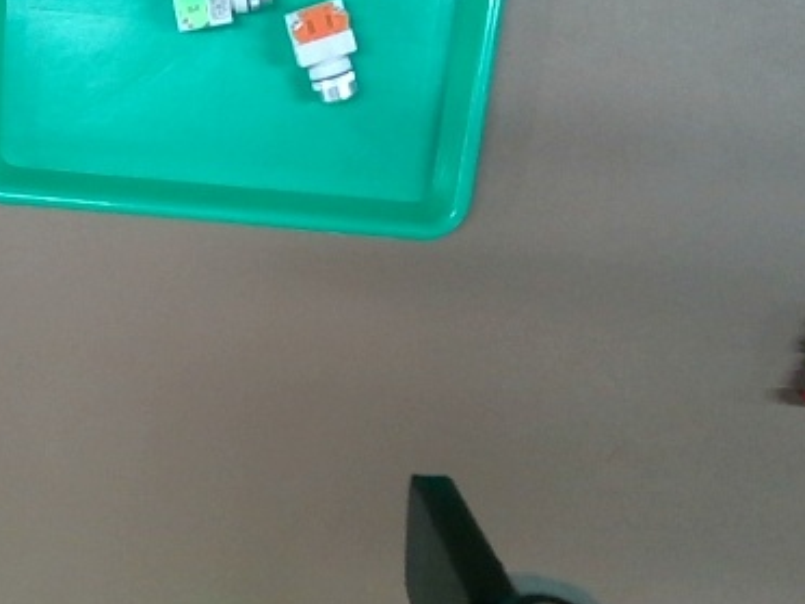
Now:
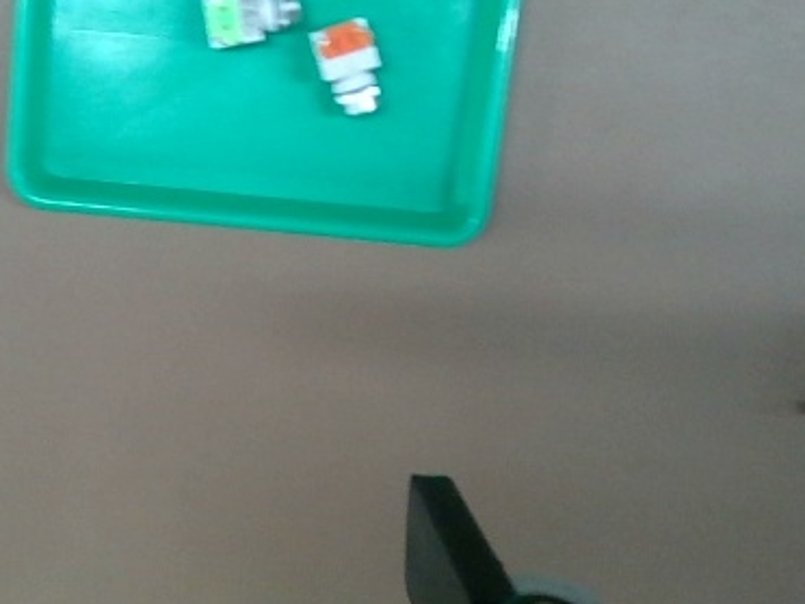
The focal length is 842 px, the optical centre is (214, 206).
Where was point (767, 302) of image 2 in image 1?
[751, 290]
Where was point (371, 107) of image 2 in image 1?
[347, 93]
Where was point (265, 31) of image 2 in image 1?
[235, 12]
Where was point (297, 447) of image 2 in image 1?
[271, 441]
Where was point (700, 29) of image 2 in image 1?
[694, 9]
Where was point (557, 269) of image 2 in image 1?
[539, 259]
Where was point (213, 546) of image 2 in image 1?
[185, 541]
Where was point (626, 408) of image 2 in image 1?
[606, 398]
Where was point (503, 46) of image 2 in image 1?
[487, 27]
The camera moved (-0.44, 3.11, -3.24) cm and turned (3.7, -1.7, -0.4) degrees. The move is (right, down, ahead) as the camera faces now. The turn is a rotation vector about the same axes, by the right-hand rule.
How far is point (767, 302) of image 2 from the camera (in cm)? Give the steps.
In image 1: (751, 290)
Lens distortion: small
With the camera's turn undone = (751, 290) rotated by (-3.7, 1.7, 0.4) degrees = (791, 352)
Disparity in y = 352 - 302 = 50 px
Pixels from centre = 352 - 206 = 146 px
Depth = (focal length * move down - pixels from centre * move ahead) / disparity = (842 * 3.11 - 146 * (-3.24)) / 50 = (2618.62 - (-473.04)) / 50 = 3091.66 / 50 = 61.8 cm
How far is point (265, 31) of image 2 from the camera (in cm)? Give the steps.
In image 1: (235, 12)
Lens distortion: small
With the camera's turn undone = (235, 12) rotated by (-3.7, 1.7, 0.4) degrees = (261, 69)
Disparity in y = 69 - 31 = 38 px
Pixels from centre = 69 - 206 = -137 px
Depth = (focal length * move down - pixels from centre * move ahead) / disparity = (842 * 3.11 - (-137) * (-3.24)) / 38 = (2618.62 - 443.88) / 38 = 2174.74 / 38 = 57.2 cm
